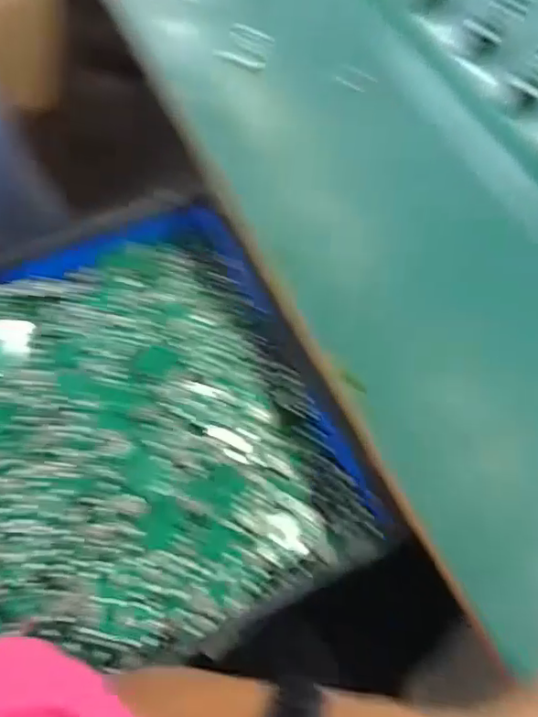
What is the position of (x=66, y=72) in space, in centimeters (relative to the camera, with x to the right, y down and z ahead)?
(-35.5, -49.9, 93.0)

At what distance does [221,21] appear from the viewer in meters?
0.732

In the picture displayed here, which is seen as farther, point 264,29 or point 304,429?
point 264,29

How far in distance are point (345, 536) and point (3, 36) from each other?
891 mm

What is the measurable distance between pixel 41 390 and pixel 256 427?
0.230m

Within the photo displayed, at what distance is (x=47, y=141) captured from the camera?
3.079 feet

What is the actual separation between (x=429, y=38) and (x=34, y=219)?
0.683 meters

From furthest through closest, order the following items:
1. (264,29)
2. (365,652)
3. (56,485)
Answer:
(264,29) > (365,652) > (56,485)

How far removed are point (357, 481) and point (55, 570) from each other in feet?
0.951

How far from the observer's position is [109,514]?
0.522 m

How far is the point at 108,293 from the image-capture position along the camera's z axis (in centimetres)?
62.7

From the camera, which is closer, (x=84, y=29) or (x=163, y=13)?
(x=163, y=13)

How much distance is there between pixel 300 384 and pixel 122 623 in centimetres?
27.3

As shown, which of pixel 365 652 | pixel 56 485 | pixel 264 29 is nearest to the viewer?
pixel 56 485

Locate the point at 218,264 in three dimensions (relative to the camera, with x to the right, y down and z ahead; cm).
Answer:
(-6.3, -11.5, 66.7)

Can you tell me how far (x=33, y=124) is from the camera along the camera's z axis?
91.4 centimetres

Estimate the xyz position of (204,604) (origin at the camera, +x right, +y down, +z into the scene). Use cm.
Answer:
(-5.8, 21.6, 49.8)

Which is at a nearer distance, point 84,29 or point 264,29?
point 264,29

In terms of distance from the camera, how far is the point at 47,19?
882 millimetres

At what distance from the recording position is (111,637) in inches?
18.76

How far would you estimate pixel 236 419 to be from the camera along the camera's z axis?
1.862ft

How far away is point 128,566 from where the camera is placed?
19.77 inches

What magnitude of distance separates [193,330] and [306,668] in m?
0.348
